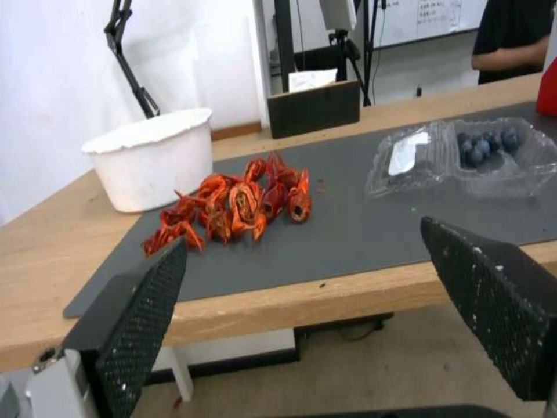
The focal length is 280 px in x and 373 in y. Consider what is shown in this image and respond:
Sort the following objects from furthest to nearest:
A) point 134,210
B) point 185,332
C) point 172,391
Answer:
point 172,391
point 134,210
point 185,332

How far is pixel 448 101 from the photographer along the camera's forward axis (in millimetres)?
733

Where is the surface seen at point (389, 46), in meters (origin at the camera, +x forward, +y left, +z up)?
(2.893, -1.098, 1.311)

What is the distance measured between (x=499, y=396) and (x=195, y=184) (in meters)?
1.155

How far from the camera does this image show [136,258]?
0.351m

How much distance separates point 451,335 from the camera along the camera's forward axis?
1.207 metres

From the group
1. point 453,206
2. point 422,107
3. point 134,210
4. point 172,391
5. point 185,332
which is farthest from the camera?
point 172,391

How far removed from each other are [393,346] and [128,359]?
1.295 meters

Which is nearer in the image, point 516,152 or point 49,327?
point 49,327

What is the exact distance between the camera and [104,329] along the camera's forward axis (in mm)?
72

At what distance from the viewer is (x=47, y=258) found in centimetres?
39.6

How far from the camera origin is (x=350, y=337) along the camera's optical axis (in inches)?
50.10

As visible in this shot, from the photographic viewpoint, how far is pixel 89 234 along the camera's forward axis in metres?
0.438

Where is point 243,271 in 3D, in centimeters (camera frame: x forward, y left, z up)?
(29.5, 4.0, -4.3)

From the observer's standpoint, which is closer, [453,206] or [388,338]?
[453,206]

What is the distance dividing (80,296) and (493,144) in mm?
555

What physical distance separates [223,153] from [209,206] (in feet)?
1.078

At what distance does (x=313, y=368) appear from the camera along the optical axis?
3.868 ft

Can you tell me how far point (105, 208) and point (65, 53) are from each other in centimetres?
53.7

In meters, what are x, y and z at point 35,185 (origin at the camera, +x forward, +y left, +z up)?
(0.923, 0.815, 0.080)

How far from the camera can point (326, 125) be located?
2.364ft

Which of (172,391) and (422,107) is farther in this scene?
(172,391)

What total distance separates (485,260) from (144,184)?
1.501ft
